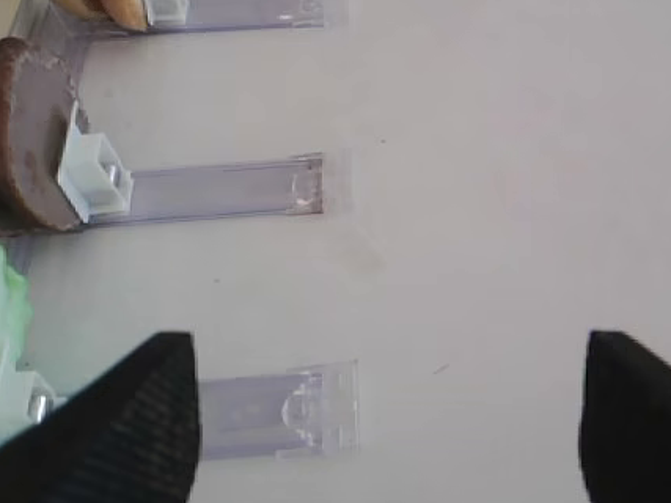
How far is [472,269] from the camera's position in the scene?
1.220 ft

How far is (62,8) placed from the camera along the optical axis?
456 millimetres

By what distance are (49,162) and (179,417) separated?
28.2 centimetres

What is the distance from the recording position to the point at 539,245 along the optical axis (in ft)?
1.23

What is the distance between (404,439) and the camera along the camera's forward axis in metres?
0.33

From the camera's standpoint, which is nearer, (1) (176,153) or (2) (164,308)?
(2) (164,308)

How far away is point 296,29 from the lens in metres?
0.48

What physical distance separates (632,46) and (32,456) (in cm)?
44.3

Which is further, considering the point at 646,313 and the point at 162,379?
the point at 646,313

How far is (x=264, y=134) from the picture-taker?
434 millimetres

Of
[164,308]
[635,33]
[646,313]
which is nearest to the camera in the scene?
[646,313]

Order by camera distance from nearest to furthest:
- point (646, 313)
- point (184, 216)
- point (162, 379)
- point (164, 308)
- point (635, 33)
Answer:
1. point (162, 379)
2. point (646, 313)
3. point (164, 308)
4. point (184, 216)
5. point (635, 33)

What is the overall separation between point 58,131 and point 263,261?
0.376ft

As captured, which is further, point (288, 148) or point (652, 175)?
point (288, 148)

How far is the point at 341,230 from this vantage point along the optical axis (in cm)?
39.3

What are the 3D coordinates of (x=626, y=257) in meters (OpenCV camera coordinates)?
(0.142, 0.003, 0.367)

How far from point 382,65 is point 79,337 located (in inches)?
8.99

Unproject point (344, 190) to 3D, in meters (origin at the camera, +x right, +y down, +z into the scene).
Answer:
(0.005, -0.032, 0.407)

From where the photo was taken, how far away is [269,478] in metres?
0.33

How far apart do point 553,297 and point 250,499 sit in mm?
163

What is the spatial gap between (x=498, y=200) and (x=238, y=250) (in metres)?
0.14

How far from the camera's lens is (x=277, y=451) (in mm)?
332

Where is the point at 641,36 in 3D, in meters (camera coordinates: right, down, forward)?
(0.185, -0.130, 0.451)
